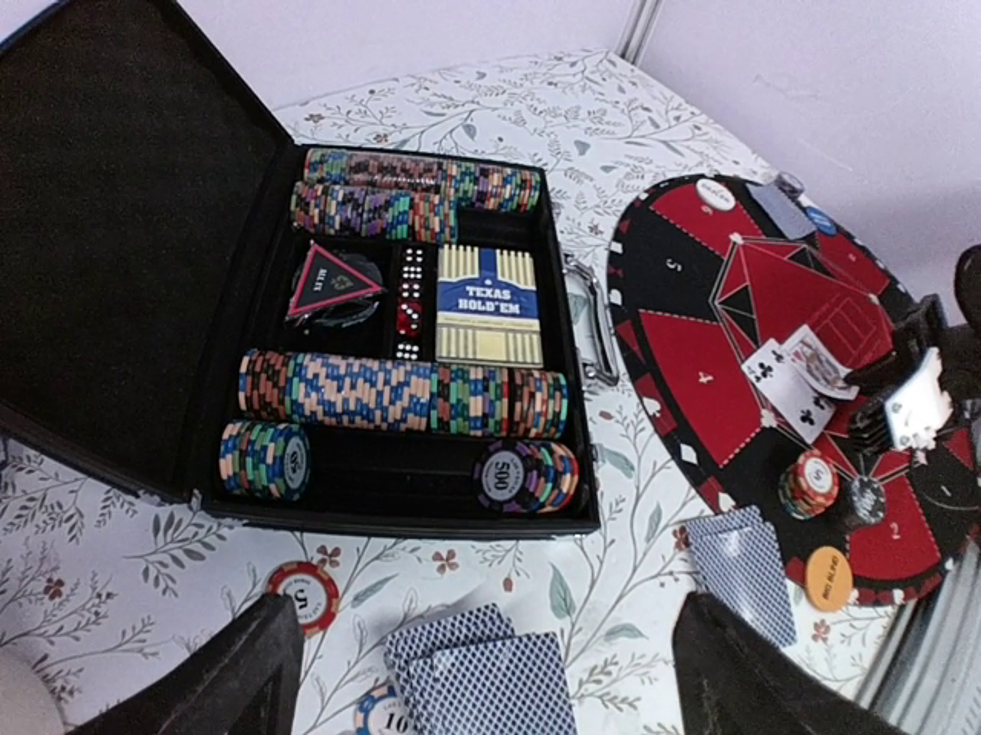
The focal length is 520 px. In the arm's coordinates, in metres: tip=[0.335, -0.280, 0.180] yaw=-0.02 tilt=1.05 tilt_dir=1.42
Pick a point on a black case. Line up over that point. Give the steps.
Black case: at (150, 253)
Going straight down, the gripper lands at: (421, 651)
Error right in the picture ≈ -0.165 m
Error up in the picture ≈ 0.173 m
Picture right, in the arm's axes = (cos(yaw), sin(yaw)) = (cos(-0.02), sin(-0.02)) = (1.000, -0.020)
Picture up, in the arm's axes = (-sin(yaw), cos(yaw)) = (0.020, 1.000)
Move = error right × picture right + error up × picture up = -0.165 × (1.000, -0.020) + 0.173 × (0.020, 1.000) = (-0.162, 0.176) m
Goal = tip + move = (0.335, -0.280) + (-0.162, 0.176) = (0.173, -0.104) m
Distance to move = √((-0.162)² + 0.176²) = 0.239 m
Already lined up (within 0.02 m)? 0.239 ≥ 0.02, so no
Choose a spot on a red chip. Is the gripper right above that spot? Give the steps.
Red chip: at (304, 582)
Going straight down, the gripper lands at: (421, 651)
Error right in the picture ≈ -0.061 m
Error up in the picture ≈ 0.032 m
Picture right, in the arm's axes = (cos(yaw), sin(yaw)) = (cos(-0.02), sin(-0.02)) = (1.000, -0.020)
Picture up, in the arm's axes = (-sin(yaw), cos(yaw)) = (0.020, 1.000)
Move = error right × picture right + error up × picture up = -0.061 × (1.000, -0.020) + 0.032 × (0.020, 1.000) = (-0.060, 0.033) m
Goal = tip + move = (0.335, -0.280) + (-0.060, 0.033) = (0.275, -0.247) m
Distance to move = √((-0.060)² + 0.033²) = 0.068 m
Lined up (within 0.02 m)? 0.068 ≥ 0.02, so no
